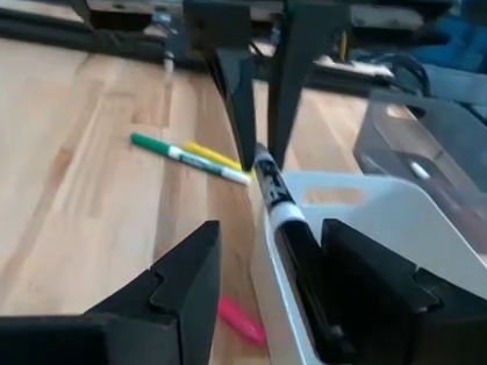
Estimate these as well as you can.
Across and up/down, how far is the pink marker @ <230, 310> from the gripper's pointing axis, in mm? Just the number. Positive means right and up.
[-17, -130]
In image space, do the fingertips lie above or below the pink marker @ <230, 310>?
above
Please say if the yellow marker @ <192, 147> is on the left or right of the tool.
left
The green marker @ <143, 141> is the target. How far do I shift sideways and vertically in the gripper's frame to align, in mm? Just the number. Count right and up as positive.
[-115, -56]
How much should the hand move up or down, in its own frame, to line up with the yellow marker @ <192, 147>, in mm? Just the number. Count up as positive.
-64
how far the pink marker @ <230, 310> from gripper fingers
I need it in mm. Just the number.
175
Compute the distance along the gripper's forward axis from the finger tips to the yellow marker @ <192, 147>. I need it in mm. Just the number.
294
